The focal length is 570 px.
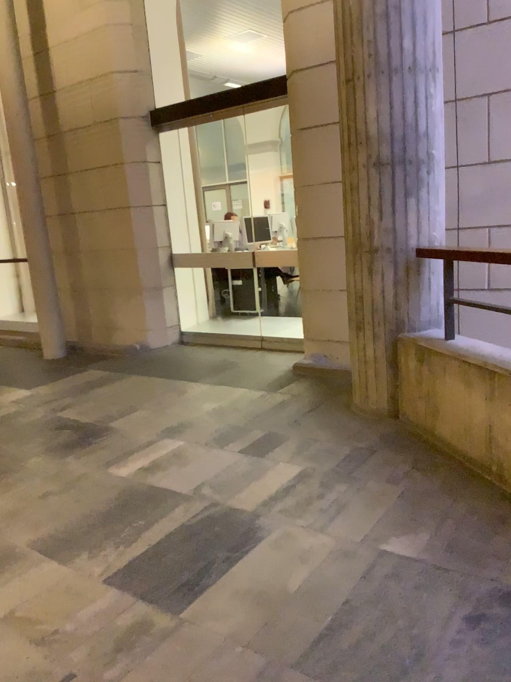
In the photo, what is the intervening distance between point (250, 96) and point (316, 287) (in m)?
1.71

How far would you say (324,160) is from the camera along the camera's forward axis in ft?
13.4

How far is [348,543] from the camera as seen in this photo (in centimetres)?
200

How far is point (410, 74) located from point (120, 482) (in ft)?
7.97

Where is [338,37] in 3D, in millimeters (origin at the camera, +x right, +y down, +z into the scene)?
(428, -1512, 2893)

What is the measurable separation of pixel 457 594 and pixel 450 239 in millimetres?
2528

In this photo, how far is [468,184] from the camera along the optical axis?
11.7 ft

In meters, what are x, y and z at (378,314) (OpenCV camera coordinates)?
(0.66, -0.10, 3.03)

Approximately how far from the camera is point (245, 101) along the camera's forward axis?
15.5 ft

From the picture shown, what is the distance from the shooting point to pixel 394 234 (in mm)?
2922

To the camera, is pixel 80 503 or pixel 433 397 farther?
pixel 433 397

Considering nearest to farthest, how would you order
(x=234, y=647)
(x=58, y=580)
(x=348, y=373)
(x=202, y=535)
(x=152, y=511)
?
(x=234, y=647)
(x=58, y=580)
(x=202, y=535)
(x=152, y=511)
(x=348, y=373)

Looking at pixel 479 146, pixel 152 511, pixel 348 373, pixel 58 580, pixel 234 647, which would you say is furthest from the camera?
pixel 348 373

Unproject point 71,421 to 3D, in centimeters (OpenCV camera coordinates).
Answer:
(-117, 56, 363)

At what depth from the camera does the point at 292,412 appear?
3.41m

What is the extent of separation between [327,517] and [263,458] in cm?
66

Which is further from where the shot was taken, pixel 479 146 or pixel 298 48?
pixel 298 48

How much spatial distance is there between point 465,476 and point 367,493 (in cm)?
44

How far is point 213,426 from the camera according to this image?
10.8 ft

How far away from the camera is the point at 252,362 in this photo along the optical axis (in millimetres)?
4711

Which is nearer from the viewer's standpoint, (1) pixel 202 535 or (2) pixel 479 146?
(1) pixel 202 535

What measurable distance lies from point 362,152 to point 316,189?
128cm

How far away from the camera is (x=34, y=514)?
2441mm
